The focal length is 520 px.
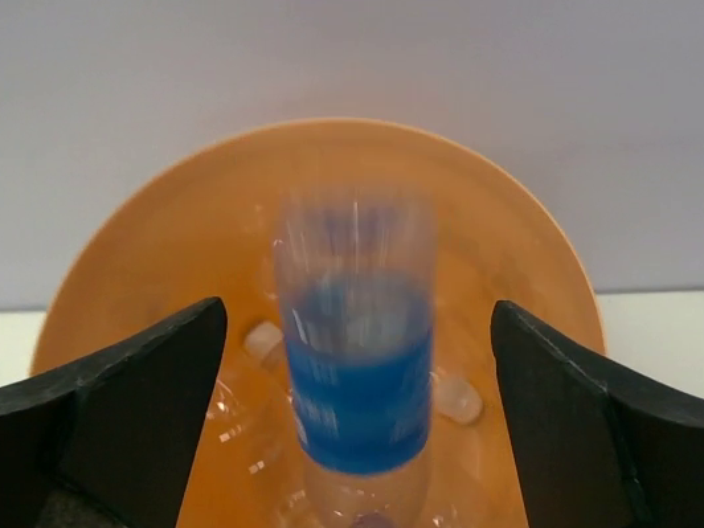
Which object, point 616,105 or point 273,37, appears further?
point 616,105

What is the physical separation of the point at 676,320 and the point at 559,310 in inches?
10.95

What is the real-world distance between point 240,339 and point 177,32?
169 mm

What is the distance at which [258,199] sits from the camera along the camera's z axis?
0.895ft

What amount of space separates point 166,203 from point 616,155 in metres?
0.25

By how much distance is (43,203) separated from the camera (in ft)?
1.19

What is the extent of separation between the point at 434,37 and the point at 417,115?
0.153 ft

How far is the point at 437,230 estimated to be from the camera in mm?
277

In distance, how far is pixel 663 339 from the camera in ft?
1.39

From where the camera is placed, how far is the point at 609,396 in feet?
0.26

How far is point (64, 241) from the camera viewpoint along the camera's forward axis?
1.319 feet

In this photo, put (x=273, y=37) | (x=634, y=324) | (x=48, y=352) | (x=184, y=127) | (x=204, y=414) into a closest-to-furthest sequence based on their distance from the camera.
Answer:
1. (x=204, y=414)
2. (x=48, y=352)
3. (x=273, y=37)
4. (x=184, y=127)
5. (x=634, y=324)

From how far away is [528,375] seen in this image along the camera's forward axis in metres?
0.11

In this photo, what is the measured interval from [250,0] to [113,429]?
0.19 metres

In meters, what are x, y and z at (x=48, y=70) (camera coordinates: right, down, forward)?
(-0.153, -0.097, 0.263)

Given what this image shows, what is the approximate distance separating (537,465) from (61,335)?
0.20 metres

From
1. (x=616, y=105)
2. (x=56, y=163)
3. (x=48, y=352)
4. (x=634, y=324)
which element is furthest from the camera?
(x=634, y=324)

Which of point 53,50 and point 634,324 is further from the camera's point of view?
point 634,324

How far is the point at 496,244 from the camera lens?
0.827 feet

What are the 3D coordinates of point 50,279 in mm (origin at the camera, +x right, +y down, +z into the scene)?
(-259, 13, 457)

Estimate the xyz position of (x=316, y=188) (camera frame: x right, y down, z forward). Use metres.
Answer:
(-0.018, -0.040, 0.275)

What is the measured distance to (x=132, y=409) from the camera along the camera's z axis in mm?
99

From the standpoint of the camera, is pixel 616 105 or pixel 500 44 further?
pixel 616 105
